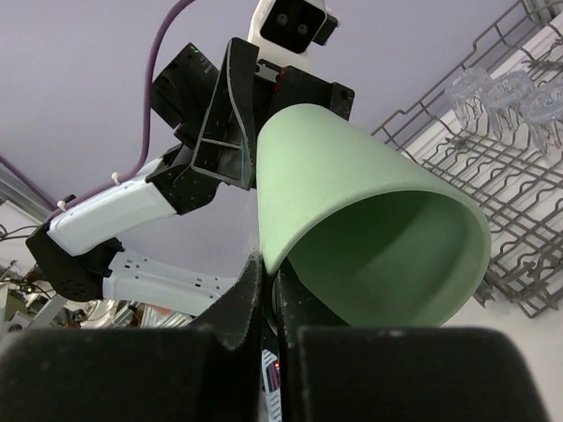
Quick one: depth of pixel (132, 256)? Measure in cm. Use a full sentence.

In camera coordinates, pixel (132, 256) has a depth of 52.8 cm.

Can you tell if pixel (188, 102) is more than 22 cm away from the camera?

yep

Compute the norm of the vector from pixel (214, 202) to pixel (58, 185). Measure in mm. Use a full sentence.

Pixel (214, 202) and pixel (58, 185) are 317 mm apart.

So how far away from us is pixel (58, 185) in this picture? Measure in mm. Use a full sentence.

From the lens, pixel (58, 185) is about 731 mm away.

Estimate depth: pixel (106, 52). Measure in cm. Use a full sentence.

From the viewpoint of this photo, pixel (106, 52) is 64.2 cm away.

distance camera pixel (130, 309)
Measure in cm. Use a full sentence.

From the viewpoint of this photo, pixel (130, 309) is 131.1 cm away.

